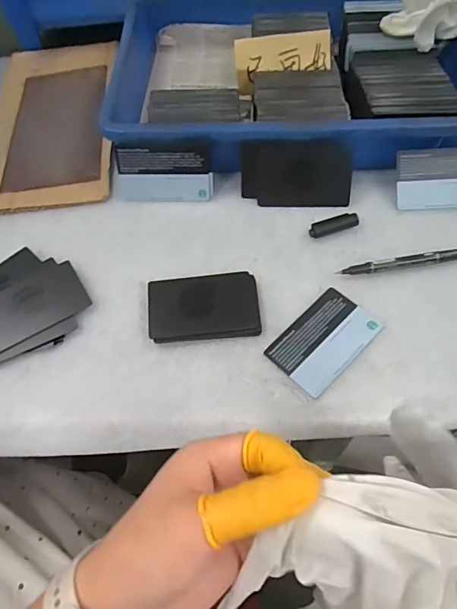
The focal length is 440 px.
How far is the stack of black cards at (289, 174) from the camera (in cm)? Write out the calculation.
Edges: (240, 172), (352, 172)
True span ≈ 10.3 cm
Span in pixels = 352 − 240 = 112 px
Distance = focal length × true span ÷ span in pixels = 440 × 10.3 ÷ 112 = 40.5 cm
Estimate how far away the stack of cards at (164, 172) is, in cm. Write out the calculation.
Edges: (117, 176), (211, 171)
True span ≈ 8.9 cm
Span in pixels = √((211 − 117)² + (176 − 171)²) = 94 px
Distance = focal length × true span ÷ span in pixels = 440 × 8.9 ÷ 94 = 41.7 cm
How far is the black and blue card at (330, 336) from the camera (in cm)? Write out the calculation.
Edges: (358, 305), (290, 378)
True span ≈ 7.8 cm
Span in pixels = √((358 − 290)² + (378 − 305)²) = 100 px
Distance = focal length × true span ÷ span in pixels = 440 × 7.8 ÷ 100 = 34.3 cm
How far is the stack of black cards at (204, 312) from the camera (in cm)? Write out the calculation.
Edges: (148, 313), (259, 304)
True span ≈ 9.1 cm
Span in pixels = √((259 − 148)² + (313 − 304)²) = 111 px
Distance = focal length × true span ÷ span in pixels = 440 × 9.1 ÷ 111 = 36.1 cm
